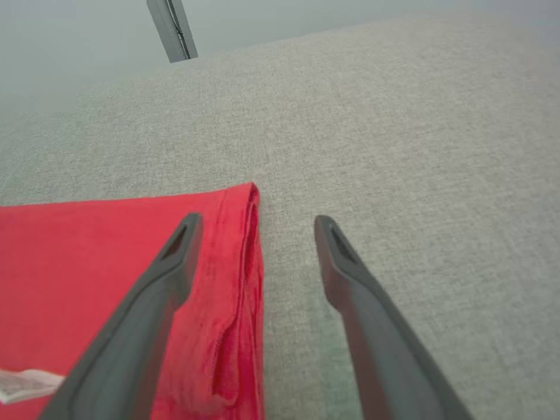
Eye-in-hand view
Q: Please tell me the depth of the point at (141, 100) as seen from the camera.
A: From where the picture was taken, the point at (141, 100) is about 26.4 cm away.
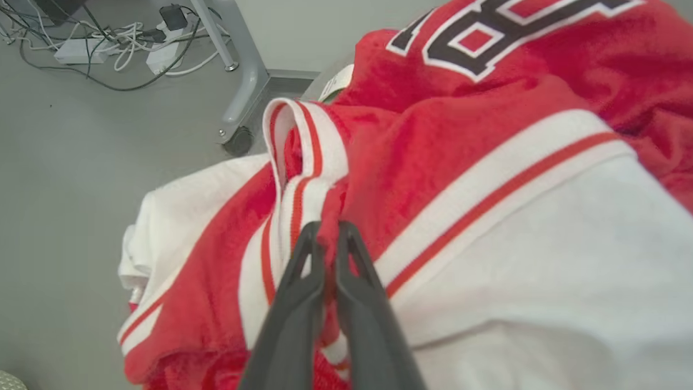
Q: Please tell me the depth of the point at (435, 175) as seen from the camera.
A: From where the picture was taken, the point at (435, 175) is about 10.8 cm away.
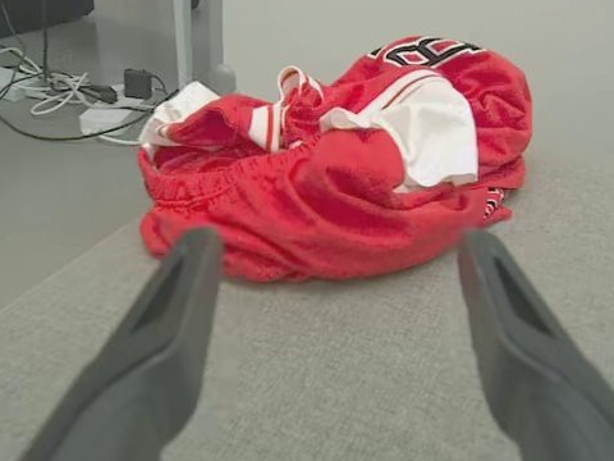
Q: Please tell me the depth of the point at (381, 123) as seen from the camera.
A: From where the picture was taken, the point at (381, 123) is about 33.6 cm away.
